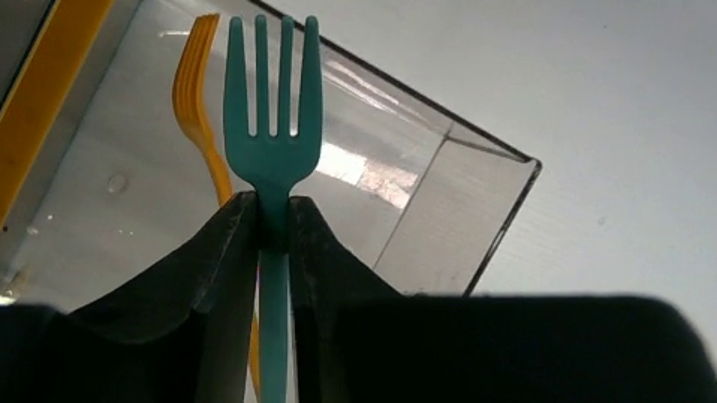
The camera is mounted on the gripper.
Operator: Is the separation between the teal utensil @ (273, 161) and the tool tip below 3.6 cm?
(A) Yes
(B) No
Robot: A
